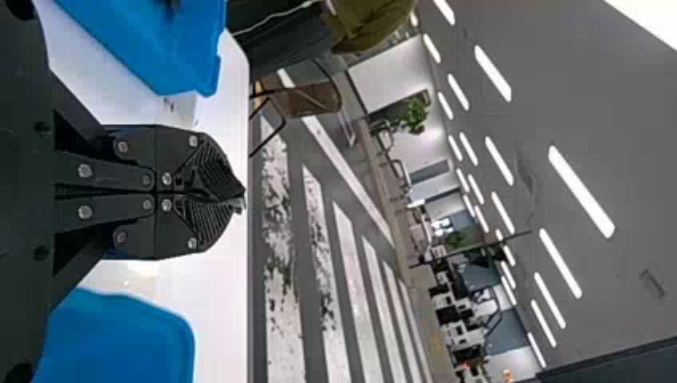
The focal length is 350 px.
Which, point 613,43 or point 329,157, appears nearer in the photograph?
point 613,43

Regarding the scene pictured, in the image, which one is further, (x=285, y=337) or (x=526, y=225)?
(x=526, y=225)

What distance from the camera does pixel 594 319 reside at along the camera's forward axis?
16.709 feet

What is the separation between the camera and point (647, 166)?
9.212 ft

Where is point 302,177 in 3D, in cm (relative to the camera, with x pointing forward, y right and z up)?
(332.8, -39.5, 11.5)

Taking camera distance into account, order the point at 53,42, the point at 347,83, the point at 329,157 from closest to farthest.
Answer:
1. the point at 53,42
2. the point at 329,157
3. the point at 347,83

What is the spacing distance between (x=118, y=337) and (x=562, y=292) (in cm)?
724.6

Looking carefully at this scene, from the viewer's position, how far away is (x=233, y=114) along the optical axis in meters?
0.69

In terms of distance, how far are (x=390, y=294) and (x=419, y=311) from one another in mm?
2008

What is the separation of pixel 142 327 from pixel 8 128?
0.22 meters

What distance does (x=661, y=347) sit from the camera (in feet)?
3.82

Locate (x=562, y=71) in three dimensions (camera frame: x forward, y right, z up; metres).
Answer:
(3.531, 2.248, 1.223)

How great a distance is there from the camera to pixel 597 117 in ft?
10.57

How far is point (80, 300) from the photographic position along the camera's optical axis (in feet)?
0.73

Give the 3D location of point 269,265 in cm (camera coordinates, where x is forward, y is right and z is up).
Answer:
(213.5, -46.1, -46.8)

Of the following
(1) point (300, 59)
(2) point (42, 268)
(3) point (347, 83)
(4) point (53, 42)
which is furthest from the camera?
(3) point (347, 83)

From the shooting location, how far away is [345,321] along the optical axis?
2981 mm

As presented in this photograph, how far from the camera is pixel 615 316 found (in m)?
4.40

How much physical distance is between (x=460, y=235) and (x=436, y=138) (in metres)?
2.31

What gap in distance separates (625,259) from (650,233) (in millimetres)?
737

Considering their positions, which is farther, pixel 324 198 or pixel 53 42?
pixel 324 198

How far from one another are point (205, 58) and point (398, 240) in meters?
6.92

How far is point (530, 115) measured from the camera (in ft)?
15.50
